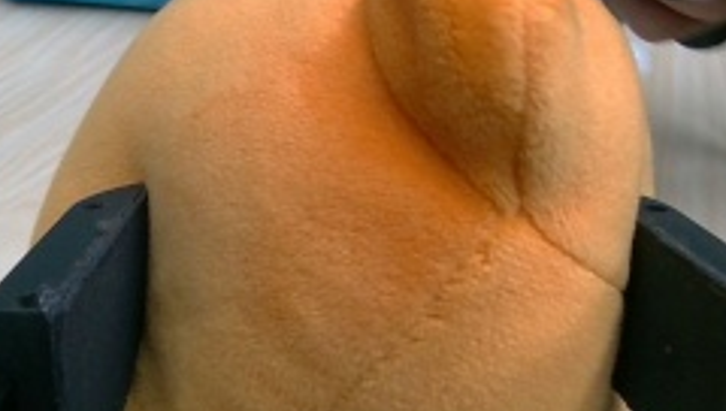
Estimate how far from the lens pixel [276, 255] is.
0.074 meters.
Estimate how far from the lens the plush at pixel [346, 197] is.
0.074 meters.
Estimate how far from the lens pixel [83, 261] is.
0.069 meters.
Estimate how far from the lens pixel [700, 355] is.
0.073 meters.
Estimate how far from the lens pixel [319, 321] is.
0.072 meters.
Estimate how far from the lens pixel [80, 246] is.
0.072 meters.
